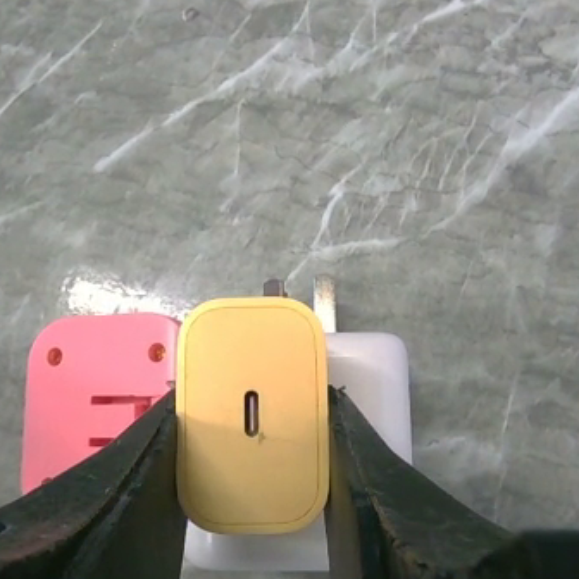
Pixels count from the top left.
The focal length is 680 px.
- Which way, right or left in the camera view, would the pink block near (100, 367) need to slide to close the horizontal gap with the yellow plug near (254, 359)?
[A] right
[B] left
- [A] right
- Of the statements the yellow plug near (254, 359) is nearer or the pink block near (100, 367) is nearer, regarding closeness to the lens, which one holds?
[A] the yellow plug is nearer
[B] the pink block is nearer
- [A] the yellow plug is nearer
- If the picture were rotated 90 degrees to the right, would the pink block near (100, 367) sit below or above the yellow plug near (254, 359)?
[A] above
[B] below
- [A] above
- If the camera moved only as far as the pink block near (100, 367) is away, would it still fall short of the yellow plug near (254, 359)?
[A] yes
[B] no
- [B] no
